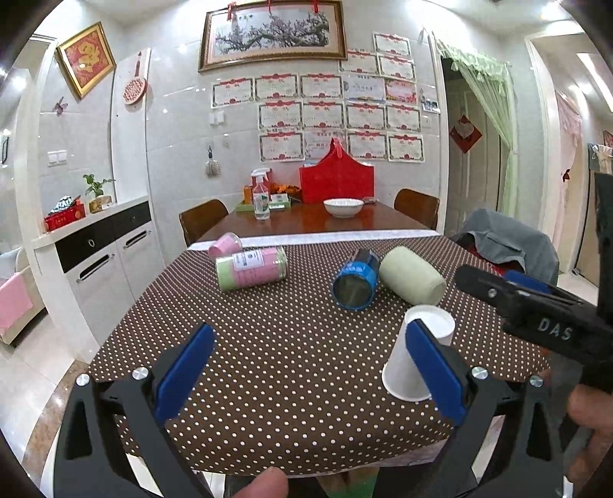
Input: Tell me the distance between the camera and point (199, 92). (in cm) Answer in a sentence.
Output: That's 114 cm.
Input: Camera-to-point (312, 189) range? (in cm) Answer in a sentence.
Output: It's roughly 127 cm from the lens.
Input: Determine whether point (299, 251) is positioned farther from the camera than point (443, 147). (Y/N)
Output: N.
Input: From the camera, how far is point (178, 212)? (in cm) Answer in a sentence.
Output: Point (178, 212) sits about 144 cm away.
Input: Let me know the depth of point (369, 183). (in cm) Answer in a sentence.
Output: It's roughly 126 cm from the lens.
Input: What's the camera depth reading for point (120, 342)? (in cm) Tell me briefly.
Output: 28 cm from the camera.
